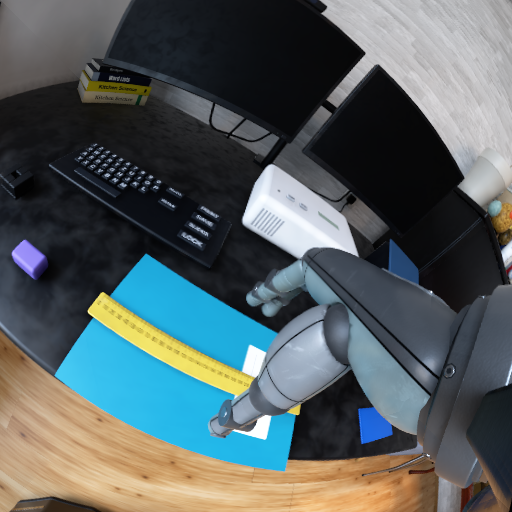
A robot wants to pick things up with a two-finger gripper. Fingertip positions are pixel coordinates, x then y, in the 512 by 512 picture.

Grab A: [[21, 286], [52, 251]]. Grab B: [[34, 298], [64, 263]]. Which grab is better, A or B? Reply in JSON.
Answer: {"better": "A", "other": "misses"}

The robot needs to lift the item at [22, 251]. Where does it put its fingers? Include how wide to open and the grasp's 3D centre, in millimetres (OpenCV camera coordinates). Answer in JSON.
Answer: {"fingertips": [[18, 277], [42, 249]], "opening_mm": 52, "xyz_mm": [-282, 9, 182]}

